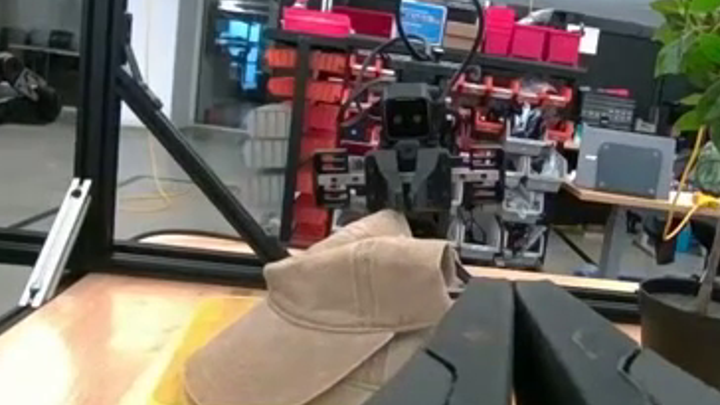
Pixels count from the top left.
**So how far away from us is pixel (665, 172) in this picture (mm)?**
Pixel (665, 172) is at a depth of 1969 millimetres.

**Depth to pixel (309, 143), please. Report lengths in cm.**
Looking through the camera, pixel (309, 143) is about 234.3 centimetres away.

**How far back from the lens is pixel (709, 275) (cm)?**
The z-distance from the camera to pixel (709, 275) is 54.2 centimetres.

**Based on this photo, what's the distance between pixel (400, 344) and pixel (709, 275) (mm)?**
Straight-line distance, pixel (400, 344) to pixel (709, 275): 320 millimetres.

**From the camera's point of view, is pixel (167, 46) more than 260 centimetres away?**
Yes.

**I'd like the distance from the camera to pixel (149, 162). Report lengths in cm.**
The z-distance from the camera to pixel (149, 162) is 363.6 centimetres.

